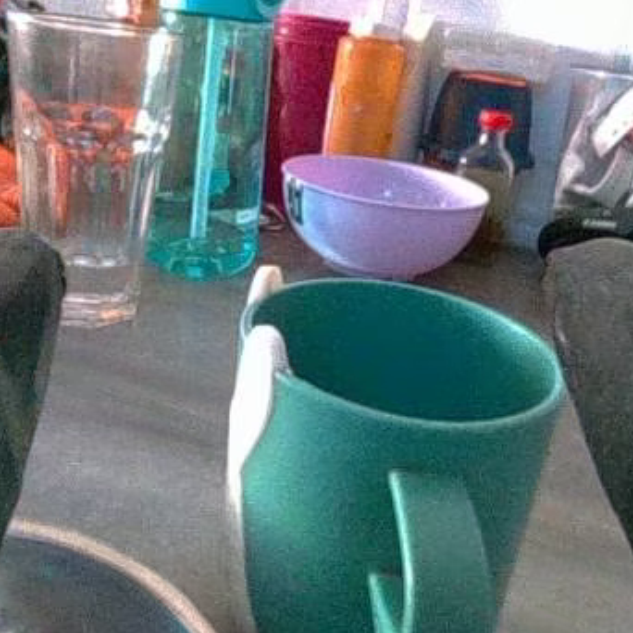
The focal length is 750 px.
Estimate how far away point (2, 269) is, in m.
0.079
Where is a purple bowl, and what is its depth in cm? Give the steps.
Location: (385, 219)
Opposite edges: (286, 208), (476, 229)
Size in the image = sqrt((476 - 286)^2 + (229 - 208)^2) = 191 px
Physical size ≈ 12.2 cm
Distance = focal length * physical size / size in the image = 750 * 12.2 / 191 = 47.9 cm
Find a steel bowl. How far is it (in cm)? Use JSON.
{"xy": [76, 620], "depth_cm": 17.0}
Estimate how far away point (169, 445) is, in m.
0.288
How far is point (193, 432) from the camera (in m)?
0.298
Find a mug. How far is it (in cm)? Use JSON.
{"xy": [369, 576], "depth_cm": 15.3}
